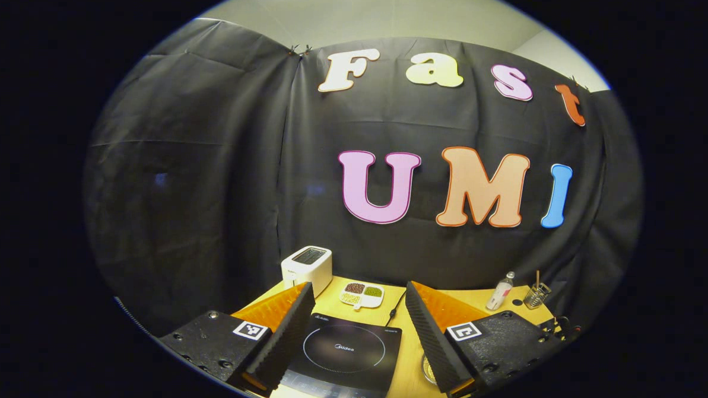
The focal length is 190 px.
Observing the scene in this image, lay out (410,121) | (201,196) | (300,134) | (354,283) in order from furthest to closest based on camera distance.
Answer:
1. (300,134)
2. (354,283)
3. (410,121)
4. (201,196)

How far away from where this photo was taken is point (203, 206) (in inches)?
19.96

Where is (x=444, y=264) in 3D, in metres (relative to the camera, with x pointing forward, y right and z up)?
(0.641, 0.353, -0.294)

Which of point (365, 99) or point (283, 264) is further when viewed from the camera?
point (365, 99)

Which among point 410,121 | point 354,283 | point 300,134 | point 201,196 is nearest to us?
point 201,196

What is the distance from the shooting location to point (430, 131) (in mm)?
588

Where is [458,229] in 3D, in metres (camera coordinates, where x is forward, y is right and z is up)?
(0.588, 0.367, -0.121)

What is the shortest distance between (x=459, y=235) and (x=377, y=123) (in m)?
0.56

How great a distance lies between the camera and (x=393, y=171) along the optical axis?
0.65 meters

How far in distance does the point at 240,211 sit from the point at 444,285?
91.9 cm

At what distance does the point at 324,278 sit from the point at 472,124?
2.757 ft

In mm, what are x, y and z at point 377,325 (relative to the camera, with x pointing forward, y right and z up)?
(422, 62, -408)

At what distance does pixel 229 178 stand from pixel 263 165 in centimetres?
18.8

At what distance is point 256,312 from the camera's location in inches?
3.41

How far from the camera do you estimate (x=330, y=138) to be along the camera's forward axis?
0.75 m

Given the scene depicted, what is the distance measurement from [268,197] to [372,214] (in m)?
0.47

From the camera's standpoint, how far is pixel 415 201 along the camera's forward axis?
0.63m

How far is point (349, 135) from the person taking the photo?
2.351ft

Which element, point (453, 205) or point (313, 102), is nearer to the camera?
point (453, 205)

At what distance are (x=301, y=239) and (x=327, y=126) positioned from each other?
1.962 ft

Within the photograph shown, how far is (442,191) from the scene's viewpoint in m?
0.59

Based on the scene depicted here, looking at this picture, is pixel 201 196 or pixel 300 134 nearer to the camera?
pixel 201 196

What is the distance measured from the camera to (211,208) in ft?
1.76
